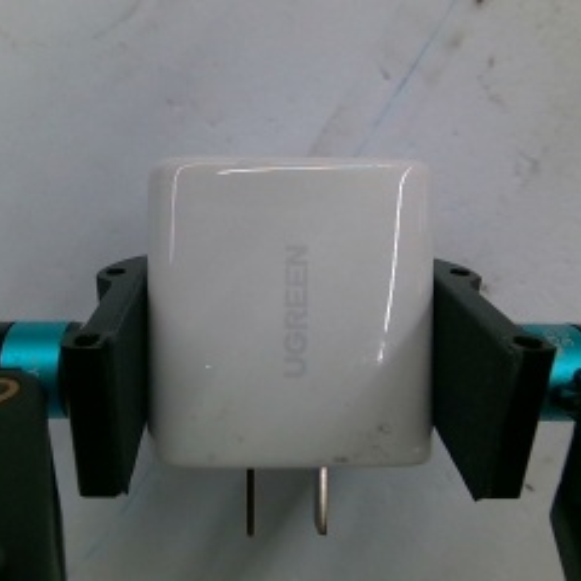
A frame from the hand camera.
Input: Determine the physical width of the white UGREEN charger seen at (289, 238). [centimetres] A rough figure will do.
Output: 5cm
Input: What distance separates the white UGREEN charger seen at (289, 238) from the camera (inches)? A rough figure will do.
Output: 4in
